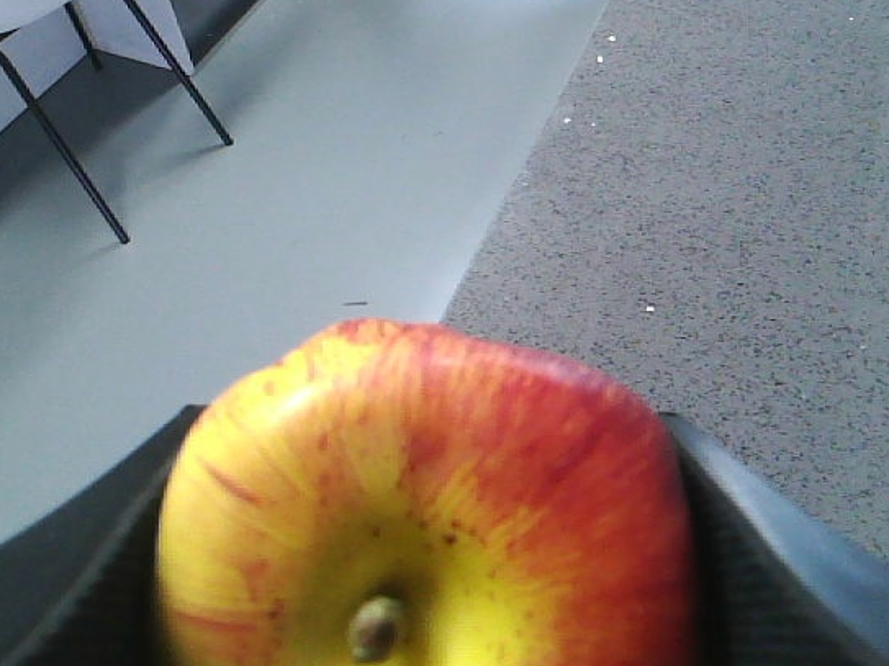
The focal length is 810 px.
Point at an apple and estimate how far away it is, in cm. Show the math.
Location: (424, 519)
Edges: (164, 501), (683, 501)
Size in pixels = 683 - 164 = 519 px
True size: about 5.9 cm
Distance from the camera = focal length * true size / size in pixels = 810 * 5.9 / 519 = 9.2 cm
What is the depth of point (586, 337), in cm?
54.2
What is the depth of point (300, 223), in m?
1.804
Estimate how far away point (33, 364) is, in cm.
160.4
